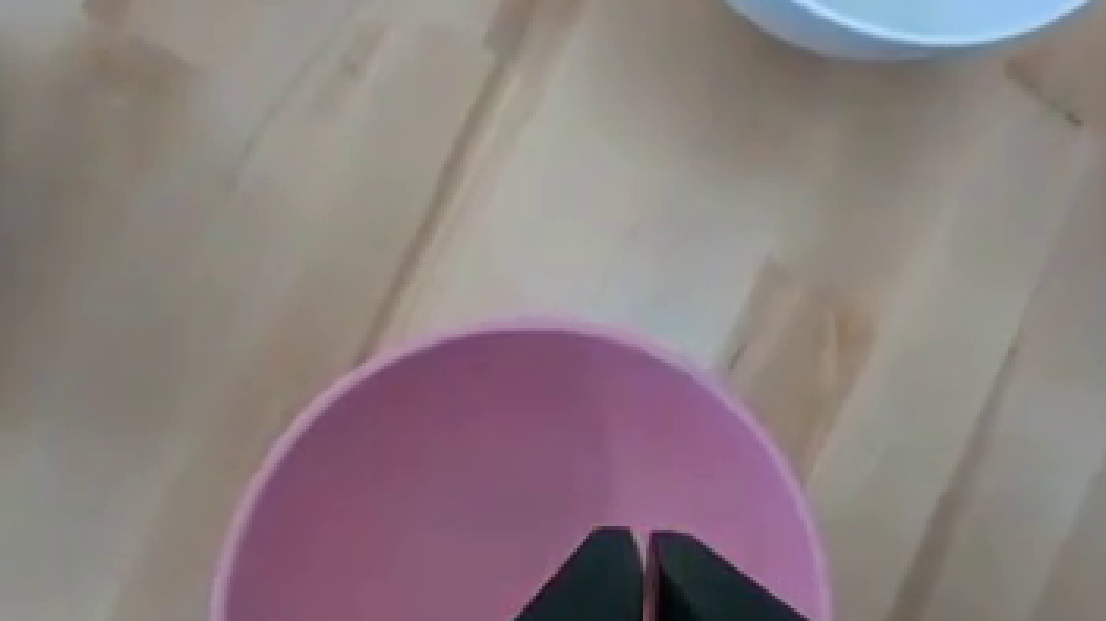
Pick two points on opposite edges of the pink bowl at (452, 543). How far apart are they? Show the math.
Actual size ≈ 13.8 cm
Opposite edges: (216, 613), (767, 435)
Apparent size = √((767 − 216)² + (613 − 435)²) = 579 px
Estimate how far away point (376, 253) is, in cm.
31.0
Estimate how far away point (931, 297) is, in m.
0.333
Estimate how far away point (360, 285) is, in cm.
31.0
